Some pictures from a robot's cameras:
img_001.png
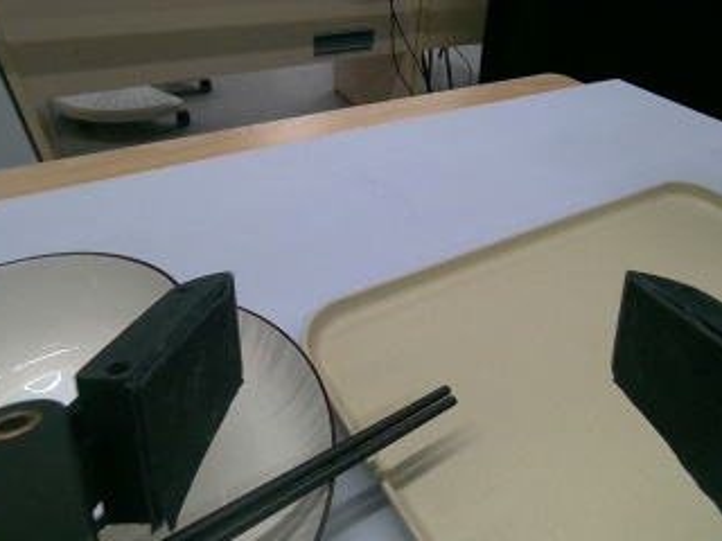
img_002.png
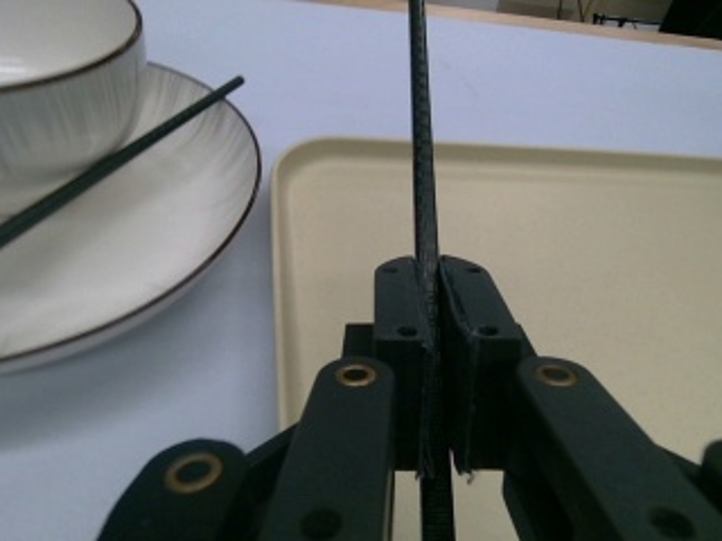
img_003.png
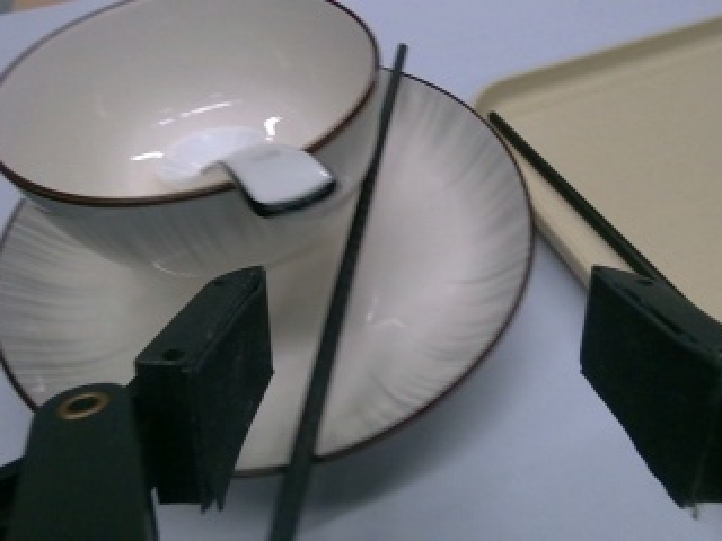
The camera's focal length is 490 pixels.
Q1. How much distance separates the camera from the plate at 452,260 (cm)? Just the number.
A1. 18.1

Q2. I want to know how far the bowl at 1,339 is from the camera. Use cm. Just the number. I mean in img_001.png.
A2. 20.3

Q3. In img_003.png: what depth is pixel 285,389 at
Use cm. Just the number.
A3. 15.9

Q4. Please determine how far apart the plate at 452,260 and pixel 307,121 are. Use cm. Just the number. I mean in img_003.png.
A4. 7.7

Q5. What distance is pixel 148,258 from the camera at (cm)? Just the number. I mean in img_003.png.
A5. 13.5

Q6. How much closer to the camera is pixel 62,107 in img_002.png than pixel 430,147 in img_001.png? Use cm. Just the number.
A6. 31.5

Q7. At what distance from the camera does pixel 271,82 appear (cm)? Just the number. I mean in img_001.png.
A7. 215.6

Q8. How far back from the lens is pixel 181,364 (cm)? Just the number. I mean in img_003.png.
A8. 6.6

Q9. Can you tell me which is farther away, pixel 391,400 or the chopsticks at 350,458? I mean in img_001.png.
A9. pixel 391,400

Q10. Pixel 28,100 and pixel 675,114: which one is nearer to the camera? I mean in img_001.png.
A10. pixel 675,114

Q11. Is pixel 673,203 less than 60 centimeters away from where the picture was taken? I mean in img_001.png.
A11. Yes

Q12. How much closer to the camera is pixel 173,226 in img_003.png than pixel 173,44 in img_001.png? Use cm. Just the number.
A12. 117.1

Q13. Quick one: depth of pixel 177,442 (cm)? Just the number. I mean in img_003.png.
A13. 6.9

